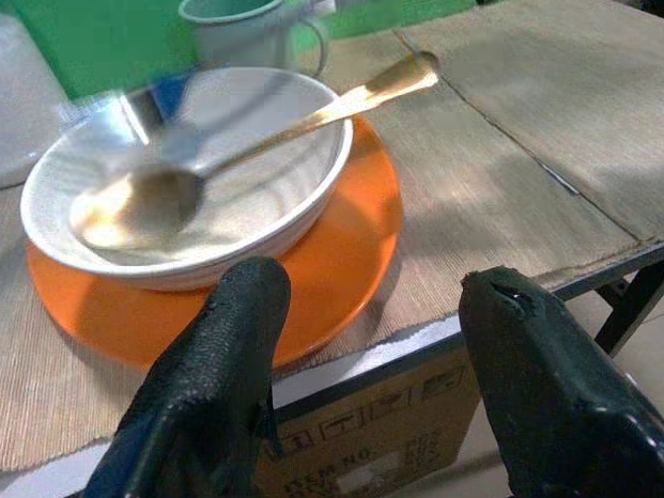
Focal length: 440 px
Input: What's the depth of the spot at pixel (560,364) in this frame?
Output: About 2.5 inches.
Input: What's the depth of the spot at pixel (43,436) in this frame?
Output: About 7.6 inches.
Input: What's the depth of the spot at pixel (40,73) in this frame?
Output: About 12.7 inches.
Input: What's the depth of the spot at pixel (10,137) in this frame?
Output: About 12.4 inches.
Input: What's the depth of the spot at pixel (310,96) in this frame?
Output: About 9.5 inches.
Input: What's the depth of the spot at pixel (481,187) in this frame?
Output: About 10.5 inches.
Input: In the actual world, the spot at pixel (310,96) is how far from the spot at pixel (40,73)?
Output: 8.9 inches or so.
